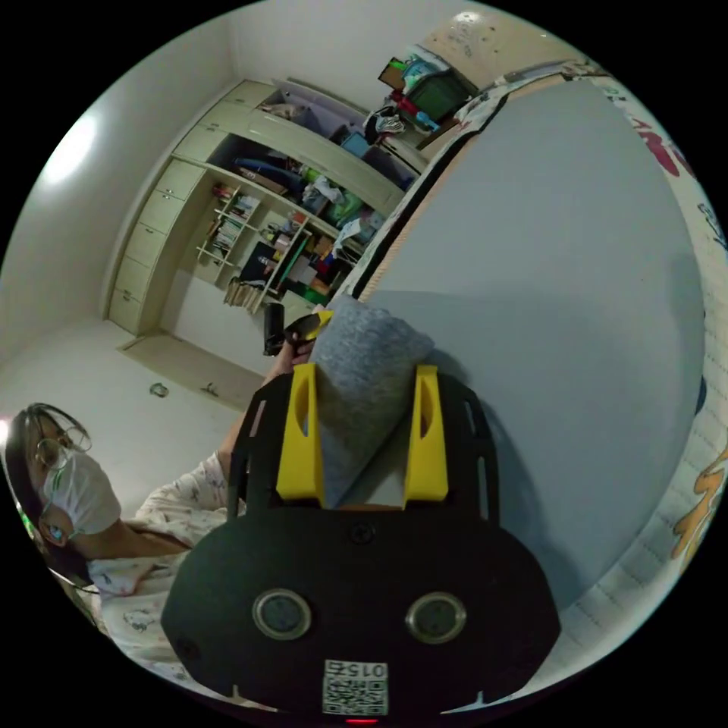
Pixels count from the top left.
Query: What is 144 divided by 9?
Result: 16
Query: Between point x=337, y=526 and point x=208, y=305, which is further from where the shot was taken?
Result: point x=208, y=305
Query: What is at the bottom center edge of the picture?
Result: a label with a QR code
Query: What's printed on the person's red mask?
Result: The mask is white, not red, and no clear print can be made out on it.
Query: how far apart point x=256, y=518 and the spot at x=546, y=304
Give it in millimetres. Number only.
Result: 150
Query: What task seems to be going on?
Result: gripping a piece of gray fabric
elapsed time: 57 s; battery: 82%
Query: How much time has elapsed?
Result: 57 seconds
